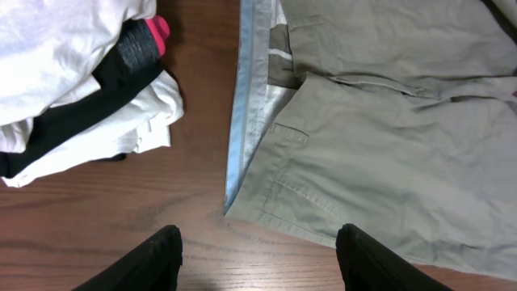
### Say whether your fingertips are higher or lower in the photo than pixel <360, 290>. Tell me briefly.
The fingertips are higher in the photo.

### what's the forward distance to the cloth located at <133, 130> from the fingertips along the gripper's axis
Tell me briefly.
It's 0.201 metres.

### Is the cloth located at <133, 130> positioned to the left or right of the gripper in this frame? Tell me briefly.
It's left for the cloth located at <133, 130>.

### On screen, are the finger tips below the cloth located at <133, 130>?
Yes.

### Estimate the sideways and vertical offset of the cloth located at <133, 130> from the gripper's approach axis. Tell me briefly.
Shift 0.143 metres to the left and 0.043 metres down.

